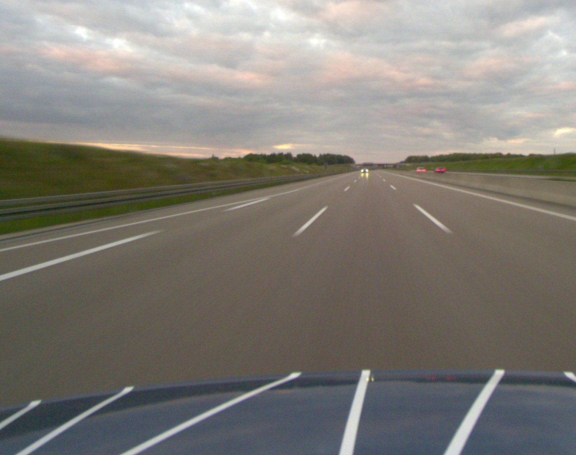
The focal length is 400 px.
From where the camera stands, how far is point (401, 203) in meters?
17.1

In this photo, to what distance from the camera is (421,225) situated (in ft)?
35.4

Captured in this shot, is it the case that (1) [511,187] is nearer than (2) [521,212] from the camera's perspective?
No

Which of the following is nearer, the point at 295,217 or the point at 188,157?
the point at 295,217

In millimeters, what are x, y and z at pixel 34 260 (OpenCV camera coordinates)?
(-4876, 555, 9299)

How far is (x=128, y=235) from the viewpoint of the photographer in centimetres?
1199

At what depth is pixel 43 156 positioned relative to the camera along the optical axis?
70.1 ft

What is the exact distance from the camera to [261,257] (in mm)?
7863

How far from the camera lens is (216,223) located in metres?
13.5

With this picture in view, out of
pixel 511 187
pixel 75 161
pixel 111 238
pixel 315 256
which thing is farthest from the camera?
pixel 75 161

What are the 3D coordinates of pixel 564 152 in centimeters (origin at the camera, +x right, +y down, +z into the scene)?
(4629, -1210, 5751)

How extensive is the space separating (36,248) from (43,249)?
29 cm

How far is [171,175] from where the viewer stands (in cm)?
2965

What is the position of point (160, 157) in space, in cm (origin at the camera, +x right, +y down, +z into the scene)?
(-913, -541, 3175)

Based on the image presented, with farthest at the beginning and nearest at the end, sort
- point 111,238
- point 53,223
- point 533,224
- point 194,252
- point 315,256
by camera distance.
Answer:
1. point 53,223
2. point 111,238
3. point 533,224
4. point 194,252
5. point 315,256

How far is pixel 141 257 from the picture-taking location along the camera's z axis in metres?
8.87

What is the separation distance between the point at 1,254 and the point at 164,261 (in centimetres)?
433

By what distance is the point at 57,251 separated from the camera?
1020cm

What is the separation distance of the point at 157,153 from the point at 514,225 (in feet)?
93.9

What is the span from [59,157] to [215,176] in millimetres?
14952

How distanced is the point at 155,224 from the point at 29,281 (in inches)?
263

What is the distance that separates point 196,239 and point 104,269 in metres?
2.84

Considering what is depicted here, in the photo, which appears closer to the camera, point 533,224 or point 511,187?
point 533,224
